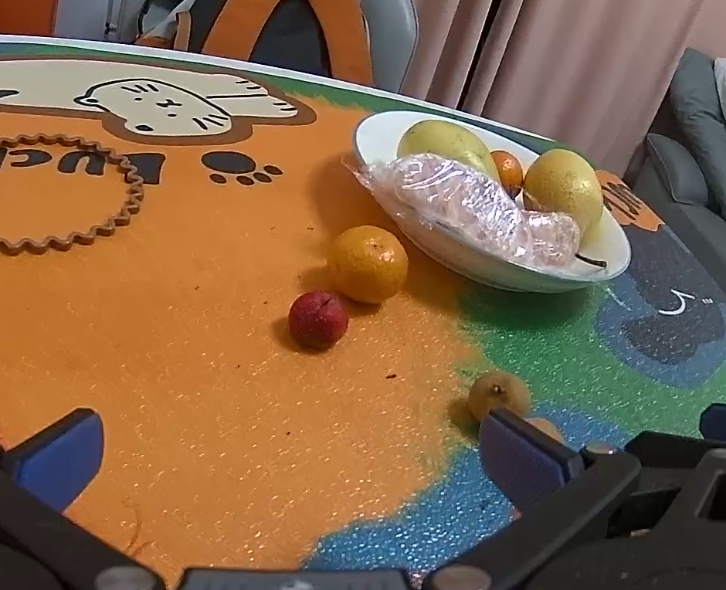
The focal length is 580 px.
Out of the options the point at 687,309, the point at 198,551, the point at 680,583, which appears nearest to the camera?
the point at 680,583

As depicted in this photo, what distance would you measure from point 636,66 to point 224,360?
2067mm

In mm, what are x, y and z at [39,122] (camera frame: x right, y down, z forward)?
(-221, -120, 339)

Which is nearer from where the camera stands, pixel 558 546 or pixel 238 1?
pixel 558 546

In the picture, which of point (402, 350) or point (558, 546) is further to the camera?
point (402, 350)

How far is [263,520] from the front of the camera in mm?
186

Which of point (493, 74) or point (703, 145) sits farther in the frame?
point (703, 145)

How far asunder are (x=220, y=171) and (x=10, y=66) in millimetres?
245

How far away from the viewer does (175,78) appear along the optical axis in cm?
46.6

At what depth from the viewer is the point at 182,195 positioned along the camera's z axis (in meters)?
0.32

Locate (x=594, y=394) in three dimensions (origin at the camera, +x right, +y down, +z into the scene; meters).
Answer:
(0.130, 0.055, 0.299)

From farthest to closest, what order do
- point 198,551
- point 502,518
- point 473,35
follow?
point 473,35, point 502,518, point 198,551

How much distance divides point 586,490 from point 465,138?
11.65 inches

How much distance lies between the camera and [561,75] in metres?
1.75

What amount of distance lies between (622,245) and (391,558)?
279 mm

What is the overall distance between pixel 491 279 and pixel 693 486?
0.24 metres

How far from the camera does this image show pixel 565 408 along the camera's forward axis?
28.2 cm

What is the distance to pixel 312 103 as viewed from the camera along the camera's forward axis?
50.1 centimetres

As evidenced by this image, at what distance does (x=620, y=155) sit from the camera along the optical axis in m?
2.04

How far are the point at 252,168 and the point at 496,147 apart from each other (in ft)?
0.66

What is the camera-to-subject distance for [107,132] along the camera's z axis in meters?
0.35

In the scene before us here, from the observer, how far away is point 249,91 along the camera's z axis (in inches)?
18.95

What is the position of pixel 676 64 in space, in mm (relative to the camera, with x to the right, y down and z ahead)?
(1231, -859, 1847)
